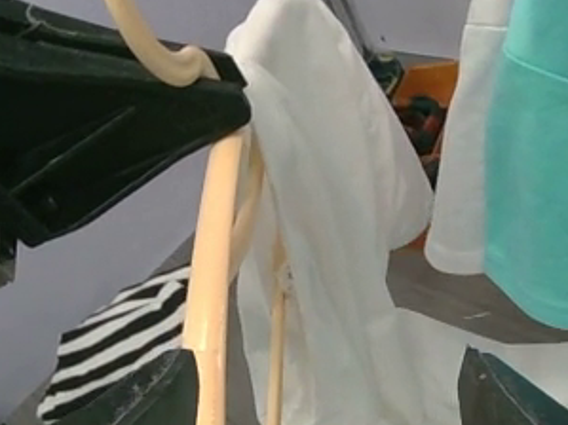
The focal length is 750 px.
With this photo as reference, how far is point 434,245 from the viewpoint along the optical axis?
16.16 inches

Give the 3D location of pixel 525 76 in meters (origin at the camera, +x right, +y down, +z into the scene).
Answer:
(0.098, -0.055, 0.301)

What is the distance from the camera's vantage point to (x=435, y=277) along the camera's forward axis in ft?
2.385

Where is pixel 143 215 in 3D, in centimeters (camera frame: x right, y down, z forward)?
(-18.1, 0.5, 99.0)

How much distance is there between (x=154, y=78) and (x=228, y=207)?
46 millimetres

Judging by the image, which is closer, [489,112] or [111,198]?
[111,198]

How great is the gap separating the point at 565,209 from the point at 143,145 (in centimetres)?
18.6

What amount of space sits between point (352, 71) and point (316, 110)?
0.044 m

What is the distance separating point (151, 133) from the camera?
0.249 metres

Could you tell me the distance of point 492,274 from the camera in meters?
0.382

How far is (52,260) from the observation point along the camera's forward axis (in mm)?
933

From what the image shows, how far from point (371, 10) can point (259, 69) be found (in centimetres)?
84.4

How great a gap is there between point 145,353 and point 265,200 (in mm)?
583

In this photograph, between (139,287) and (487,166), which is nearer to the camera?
(487,166)

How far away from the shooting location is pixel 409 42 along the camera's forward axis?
42.13 inches

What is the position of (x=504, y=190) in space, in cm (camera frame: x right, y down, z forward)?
(10.3, -1.0, 34.5)

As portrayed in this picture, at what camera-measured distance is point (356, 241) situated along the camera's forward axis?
0.347 metres

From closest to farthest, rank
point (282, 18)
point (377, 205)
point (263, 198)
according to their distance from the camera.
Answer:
point (263, 198)
point (282, 18)
point (377, 205)

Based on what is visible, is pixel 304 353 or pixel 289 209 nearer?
pixel 289 209

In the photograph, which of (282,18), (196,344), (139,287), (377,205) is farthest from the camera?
(139,287)

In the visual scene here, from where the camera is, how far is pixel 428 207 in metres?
0.405

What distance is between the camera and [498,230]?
36.1 centimetres

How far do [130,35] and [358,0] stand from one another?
0.927 m
